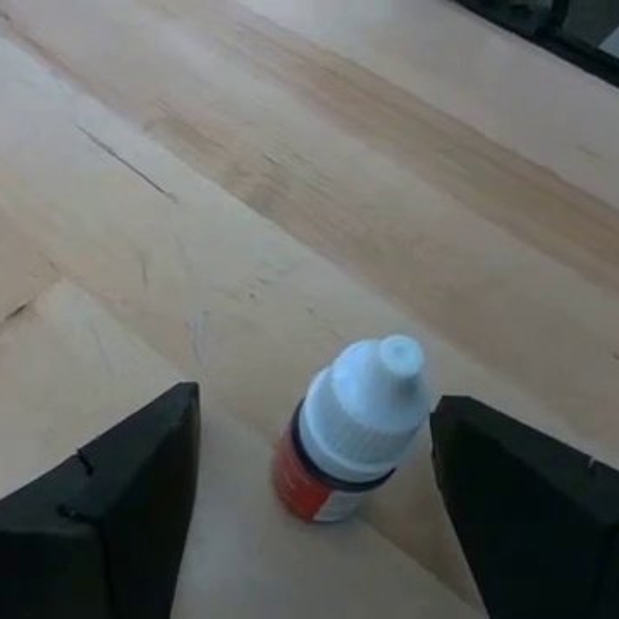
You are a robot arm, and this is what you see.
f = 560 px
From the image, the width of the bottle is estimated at 0.015m.
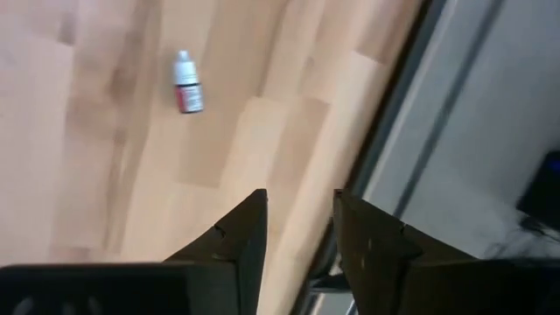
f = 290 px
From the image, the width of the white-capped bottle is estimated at 0.017m.
